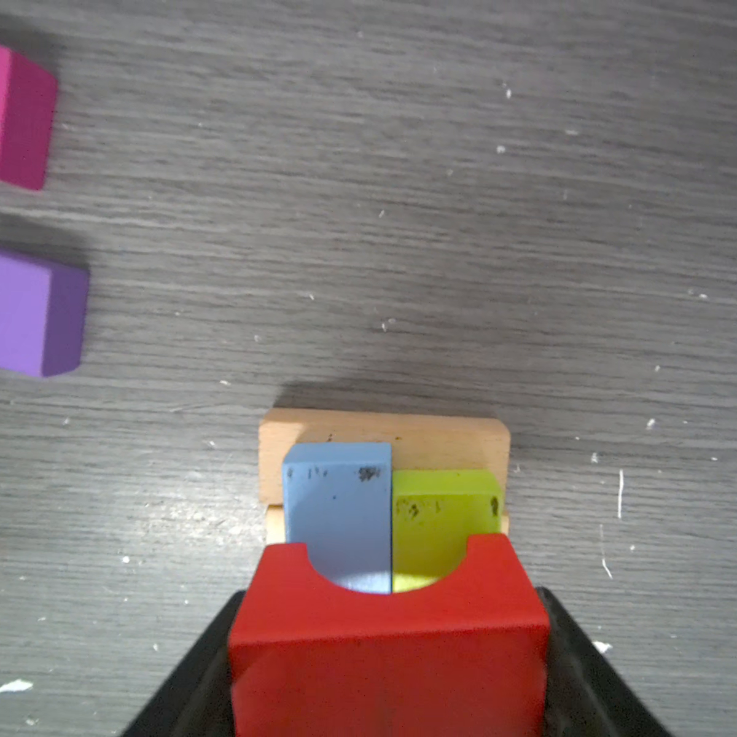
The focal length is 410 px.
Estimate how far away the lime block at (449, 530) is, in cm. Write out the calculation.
Real span ≈ 2.9 cm
Edge pixels: (392, 530), (500, 530)
Span in pixels = 500 − 392 = 108 px
Depth = focal length × real span ÷ span in pixels = 410 × 2.9 ÷ 108 = 11.0 cm
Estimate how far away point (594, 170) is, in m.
0.12
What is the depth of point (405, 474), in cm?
11.7
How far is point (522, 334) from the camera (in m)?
0.13
